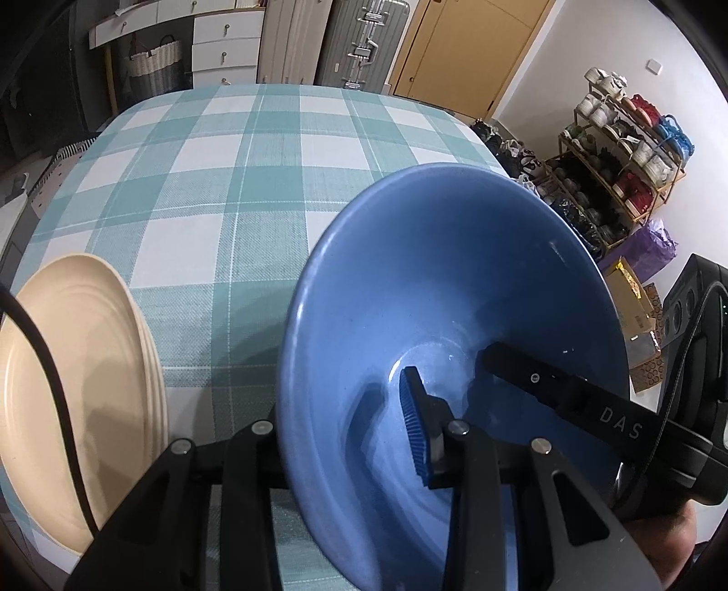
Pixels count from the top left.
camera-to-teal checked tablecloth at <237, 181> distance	23.4cm
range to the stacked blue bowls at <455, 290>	14.4cm
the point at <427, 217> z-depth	11.0cm
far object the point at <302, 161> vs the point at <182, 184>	the point at <302, 161>
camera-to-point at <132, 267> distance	16.6cm
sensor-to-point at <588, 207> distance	102.1cm
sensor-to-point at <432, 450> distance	7.2cm
